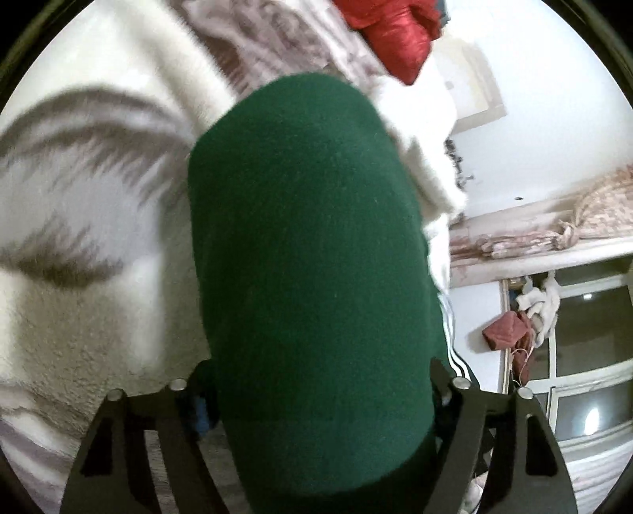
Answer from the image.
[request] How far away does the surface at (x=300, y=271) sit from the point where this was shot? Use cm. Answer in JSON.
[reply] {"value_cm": 6.4}
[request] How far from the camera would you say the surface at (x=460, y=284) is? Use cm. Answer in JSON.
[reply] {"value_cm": 133.1}
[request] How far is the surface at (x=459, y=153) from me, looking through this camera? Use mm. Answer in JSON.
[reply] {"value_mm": 1313}
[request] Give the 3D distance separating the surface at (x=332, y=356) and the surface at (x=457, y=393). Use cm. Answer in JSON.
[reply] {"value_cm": 5.3}
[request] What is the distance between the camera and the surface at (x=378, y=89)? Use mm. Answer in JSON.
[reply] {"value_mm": 319}
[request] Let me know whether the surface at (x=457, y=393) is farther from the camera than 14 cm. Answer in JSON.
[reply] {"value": false}
